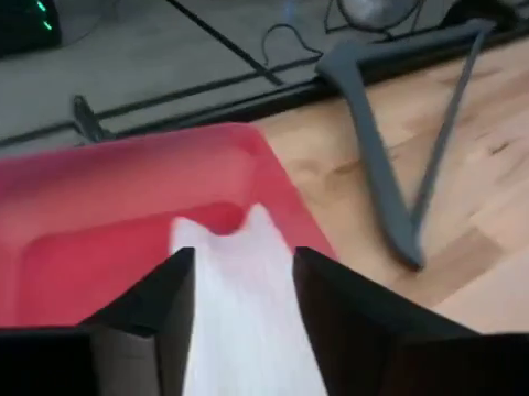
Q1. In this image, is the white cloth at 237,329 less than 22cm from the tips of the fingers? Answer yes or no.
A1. yes

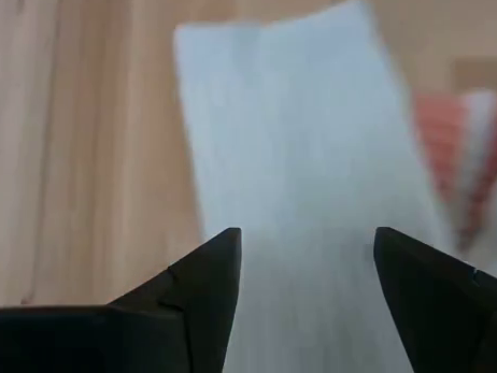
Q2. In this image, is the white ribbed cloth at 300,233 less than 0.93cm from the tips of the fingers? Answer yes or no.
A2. no

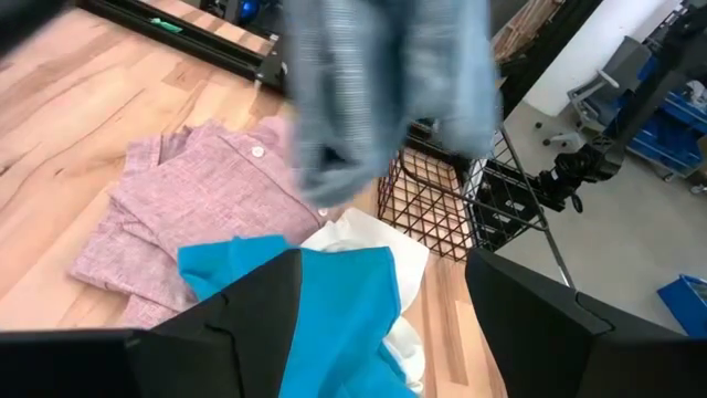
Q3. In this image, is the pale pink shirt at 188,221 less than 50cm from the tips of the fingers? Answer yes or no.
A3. yes

